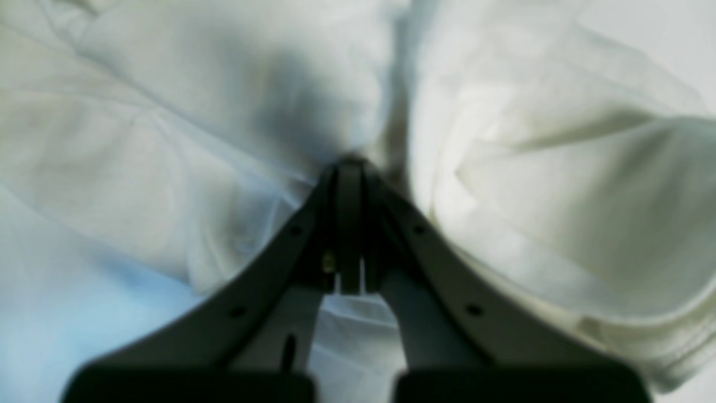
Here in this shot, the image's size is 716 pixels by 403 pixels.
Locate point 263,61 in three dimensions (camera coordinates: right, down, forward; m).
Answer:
(-0.037, -0.054, 0.117)

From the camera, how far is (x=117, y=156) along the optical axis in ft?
0.422

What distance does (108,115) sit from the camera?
0.126m

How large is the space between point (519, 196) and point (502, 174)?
0.011m

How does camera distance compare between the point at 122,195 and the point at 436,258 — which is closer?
the point at 436,258

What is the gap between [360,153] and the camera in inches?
4.40

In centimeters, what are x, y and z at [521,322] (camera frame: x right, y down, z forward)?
(2.9, 2.1, 5.4)

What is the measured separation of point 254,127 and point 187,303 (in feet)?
0.286

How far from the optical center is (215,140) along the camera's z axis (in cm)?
12.6

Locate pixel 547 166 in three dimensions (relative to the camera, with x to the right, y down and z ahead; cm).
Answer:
(6.8, -1.3, 11.1)

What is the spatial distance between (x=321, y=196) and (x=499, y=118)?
2.74 inches

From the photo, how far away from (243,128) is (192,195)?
37 mm

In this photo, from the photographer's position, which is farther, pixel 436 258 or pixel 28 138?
pixel 28 138

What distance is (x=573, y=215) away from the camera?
11.4 centimetres

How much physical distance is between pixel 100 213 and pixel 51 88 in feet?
0.180

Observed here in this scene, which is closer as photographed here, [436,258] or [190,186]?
[436,258]

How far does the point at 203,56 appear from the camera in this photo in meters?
0.120

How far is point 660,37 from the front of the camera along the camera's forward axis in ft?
0.339

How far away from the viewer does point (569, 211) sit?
0.114m

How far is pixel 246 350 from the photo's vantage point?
0.049 metres

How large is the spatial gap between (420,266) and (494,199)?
6.4 centimetres
